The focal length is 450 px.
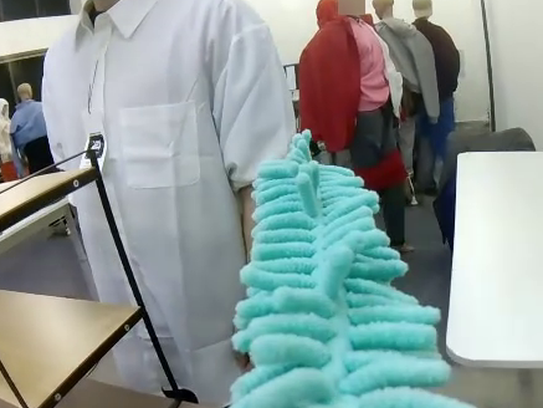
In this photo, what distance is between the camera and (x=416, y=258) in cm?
243.8

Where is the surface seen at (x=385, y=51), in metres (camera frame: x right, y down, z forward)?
(0.612, -0.853, 2.328)

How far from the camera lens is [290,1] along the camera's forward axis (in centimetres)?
531.7

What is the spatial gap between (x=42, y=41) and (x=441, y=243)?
6.528 meters

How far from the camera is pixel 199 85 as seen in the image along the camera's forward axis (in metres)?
0.676

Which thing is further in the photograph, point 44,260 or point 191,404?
point 44,260

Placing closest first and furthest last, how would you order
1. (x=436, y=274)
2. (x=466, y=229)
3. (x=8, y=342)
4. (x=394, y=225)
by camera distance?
(x=8, y=342) → (x=466, y=229) → (x=436, y=274) → (x=394, y=225)

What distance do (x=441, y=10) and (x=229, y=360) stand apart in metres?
5.295

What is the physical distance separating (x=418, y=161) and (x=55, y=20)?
6165mm

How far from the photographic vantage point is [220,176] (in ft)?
2.391

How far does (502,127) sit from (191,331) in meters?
3.155

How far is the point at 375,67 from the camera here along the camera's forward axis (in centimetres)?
222.9

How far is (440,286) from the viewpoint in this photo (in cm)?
209.6

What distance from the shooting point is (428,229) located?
2.744m

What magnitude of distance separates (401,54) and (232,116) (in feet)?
8.597

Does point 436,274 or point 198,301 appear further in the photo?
point 436,274

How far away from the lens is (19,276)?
11.198 ft

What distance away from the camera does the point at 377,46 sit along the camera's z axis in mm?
2251

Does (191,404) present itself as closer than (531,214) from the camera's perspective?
Yes

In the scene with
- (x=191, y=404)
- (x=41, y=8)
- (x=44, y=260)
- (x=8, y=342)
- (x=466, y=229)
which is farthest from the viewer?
(x=41, y=8)

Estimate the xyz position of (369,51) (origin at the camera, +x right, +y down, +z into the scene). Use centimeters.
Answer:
(49.8, -80.9, 222.7)

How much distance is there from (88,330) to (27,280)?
3366 mm

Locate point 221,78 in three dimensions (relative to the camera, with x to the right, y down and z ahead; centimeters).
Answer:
(-7.9, -19.3, 67.3)
